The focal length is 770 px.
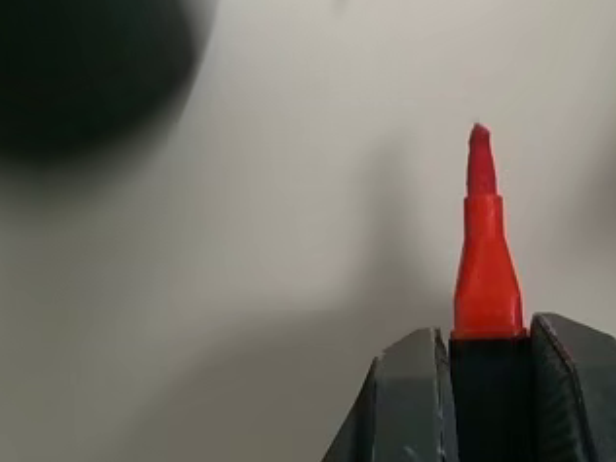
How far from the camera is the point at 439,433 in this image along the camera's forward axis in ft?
0.229

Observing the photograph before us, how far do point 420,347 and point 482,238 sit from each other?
1.7cm

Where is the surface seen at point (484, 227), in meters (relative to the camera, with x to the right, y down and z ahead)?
(0.022, -0.001, 0.096)

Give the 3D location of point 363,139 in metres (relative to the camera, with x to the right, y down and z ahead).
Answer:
(0.010, -0.016, 0.138)

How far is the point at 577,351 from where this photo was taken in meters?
0.078

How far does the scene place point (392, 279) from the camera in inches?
5.07

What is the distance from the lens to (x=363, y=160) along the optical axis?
0.448ft

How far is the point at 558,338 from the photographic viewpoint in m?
0.082

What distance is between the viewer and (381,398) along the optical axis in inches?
3.01

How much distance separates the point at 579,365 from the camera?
7.5 centimetres

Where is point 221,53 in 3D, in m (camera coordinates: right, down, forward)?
(-0.016, -0.033, 0.150)

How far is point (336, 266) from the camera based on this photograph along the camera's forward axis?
0.133 meters

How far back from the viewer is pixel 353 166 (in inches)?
5.39
